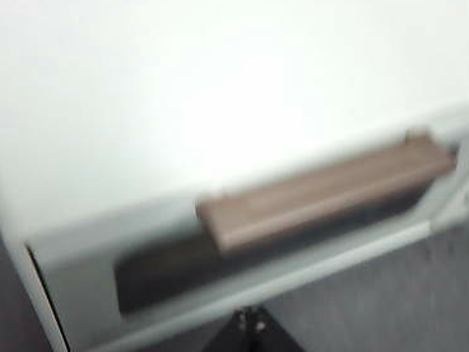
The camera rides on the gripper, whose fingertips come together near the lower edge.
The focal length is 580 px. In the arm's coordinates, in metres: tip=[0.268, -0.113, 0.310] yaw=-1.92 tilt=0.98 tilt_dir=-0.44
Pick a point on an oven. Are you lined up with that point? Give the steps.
Oven: pixel (218, 45)
Where the gripper would land if lowered straight down: below the picture
Offset right in the picture ≈ -0.008 m
Offset up in the picture ≈ 0.198 m
Picture right, in the arm's axes = (cos(yaw), sin(yaw)) = (cos(-1.92), sin(-1.92)) = (-0.342, -0.940)
Picture up, in the arm's axes = (-sin(yaw), cos(yaw)) = (0.940, -0.342)
Move = offset right × picture right + offset up × picture up = -0.008 × (-0.342, -0.940) + 0.198 × (0.940, -0.342) = (0.189, -0.060) m
Goal = tip + move = (0.268, -0.113) + (0.189, -0.060) = (0.457, -0.173) m
Distance to move = √(0.189² + (-0.060)²) = 0.198 m
Lined up (within 0.02 m)? 0.198 ≥ 0.02, so no
